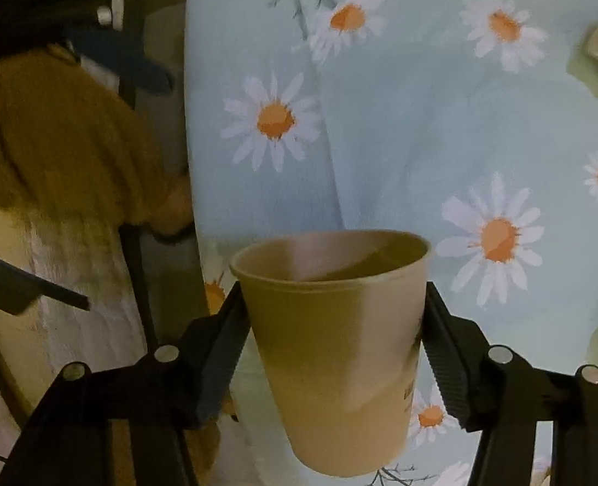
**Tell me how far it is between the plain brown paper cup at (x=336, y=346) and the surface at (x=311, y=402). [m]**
0.026 m

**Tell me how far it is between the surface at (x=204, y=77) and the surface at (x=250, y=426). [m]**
0.195 m

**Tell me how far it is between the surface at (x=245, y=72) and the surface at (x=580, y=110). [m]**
0.203 m

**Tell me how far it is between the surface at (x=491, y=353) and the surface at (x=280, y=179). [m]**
0.123 m

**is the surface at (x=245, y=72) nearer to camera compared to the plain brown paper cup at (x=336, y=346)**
no

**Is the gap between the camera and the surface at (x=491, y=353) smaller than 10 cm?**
yes

